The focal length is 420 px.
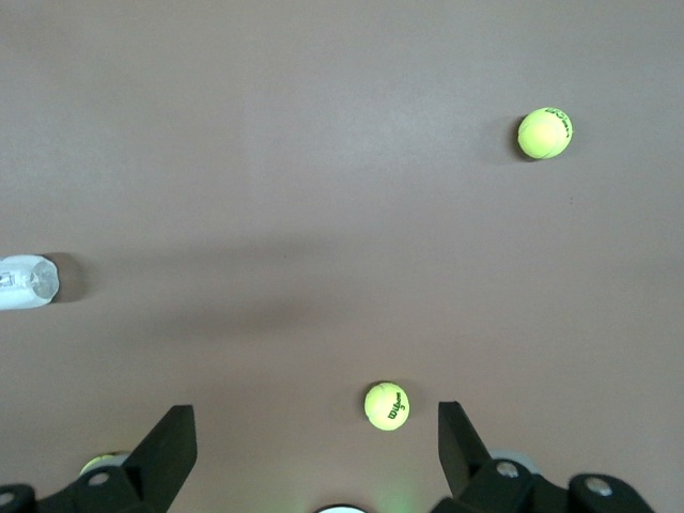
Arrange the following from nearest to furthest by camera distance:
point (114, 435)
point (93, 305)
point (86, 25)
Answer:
point (86, 25) < point (93, 305) < point (114, 435)

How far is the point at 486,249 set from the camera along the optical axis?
625 millimetres

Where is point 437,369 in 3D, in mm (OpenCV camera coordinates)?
(149, 178, 662)

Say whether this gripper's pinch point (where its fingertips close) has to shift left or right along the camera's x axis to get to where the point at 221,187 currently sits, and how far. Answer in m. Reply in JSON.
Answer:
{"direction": "left", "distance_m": 0.166}

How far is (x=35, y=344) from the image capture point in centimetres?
63.7

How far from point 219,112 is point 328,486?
2.050ft

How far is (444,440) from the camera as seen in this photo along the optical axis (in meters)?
0.153

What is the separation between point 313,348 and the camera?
65.0cm

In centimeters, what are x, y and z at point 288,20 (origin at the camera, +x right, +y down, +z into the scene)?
(-7.6, -32.0, 55.4)

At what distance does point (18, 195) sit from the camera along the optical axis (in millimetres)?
591

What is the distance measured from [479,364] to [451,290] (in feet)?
0.445

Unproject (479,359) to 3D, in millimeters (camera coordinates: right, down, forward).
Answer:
(216, 162, 661)

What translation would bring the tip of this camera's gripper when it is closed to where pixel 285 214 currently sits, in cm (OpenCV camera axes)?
(-7.5, -12.4, 44.3)

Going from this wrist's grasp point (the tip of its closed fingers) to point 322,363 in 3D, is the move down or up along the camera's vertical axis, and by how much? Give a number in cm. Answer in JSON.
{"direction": "down", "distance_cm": 10.8}

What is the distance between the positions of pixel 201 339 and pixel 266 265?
0.158 m

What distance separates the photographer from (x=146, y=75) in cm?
56.3

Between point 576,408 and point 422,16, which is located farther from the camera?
point 576,408

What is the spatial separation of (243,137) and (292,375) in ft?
1.215

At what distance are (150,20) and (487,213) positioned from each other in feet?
1.772

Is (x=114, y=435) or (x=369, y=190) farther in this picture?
(x=114, y=435)

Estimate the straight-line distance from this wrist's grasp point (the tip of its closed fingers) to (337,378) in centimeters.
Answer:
51.5

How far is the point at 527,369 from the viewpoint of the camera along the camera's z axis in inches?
26.23

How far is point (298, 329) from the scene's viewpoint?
25.31 inches

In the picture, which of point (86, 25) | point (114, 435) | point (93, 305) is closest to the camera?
point (86, 25)

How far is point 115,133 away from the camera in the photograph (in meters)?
0.577

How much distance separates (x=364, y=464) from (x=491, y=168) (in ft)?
1.706

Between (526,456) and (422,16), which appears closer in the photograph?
(422,16)
